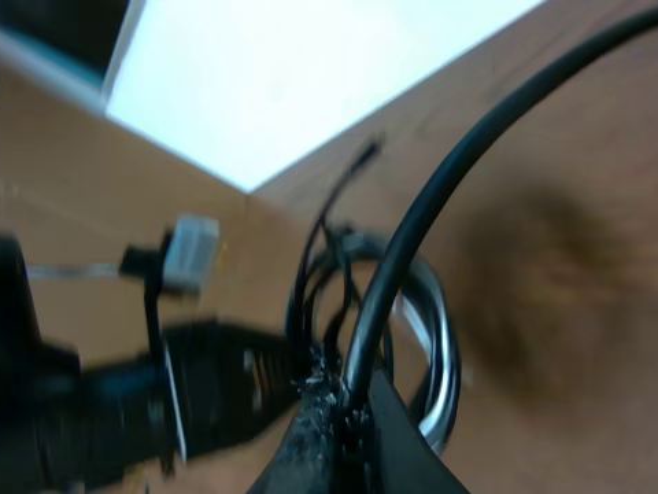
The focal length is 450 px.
### Is the surface at (104, 212) farther from the camera than the surface at (374, 224), or is it the other way around?
The surface at (104, 212).

### Tell me how far into the scene the surface at (210, 214) sits, measured from the camera.
101.4 cm.

### what depth is the surface at (440, 28) at
52.9 cm.

### What's the straight distance from the surface at (440, 28) over to the surface at (272, 133)?
38.2 cm.

### Relative to the camera, is the surface at (272, 133) nearer than the surface at (309, 471)?
No.

### What depth would a depth sensor at the camera report for the surface at (7, 194)?
80.7 cm.

### How far would I have to move to get from the surface at (7, 194) to the surface at (104, 212) in a straight line?
16.1 cm.

